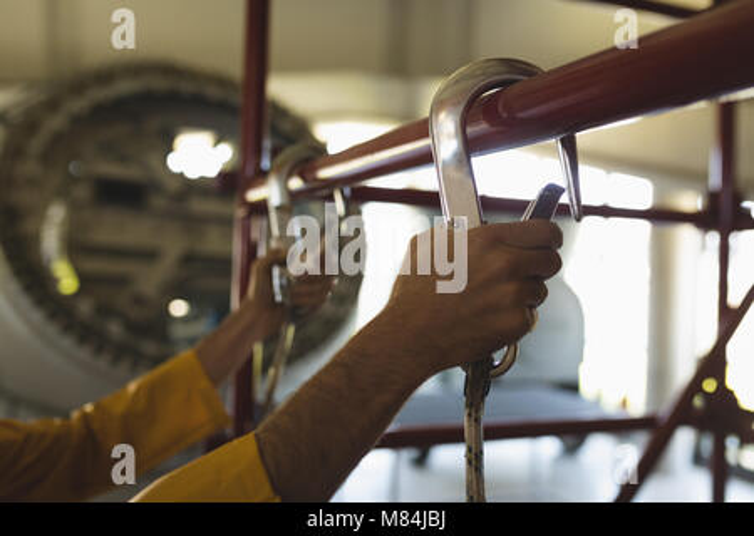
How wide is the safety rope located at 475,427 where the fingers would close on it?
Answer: 0.015 metres
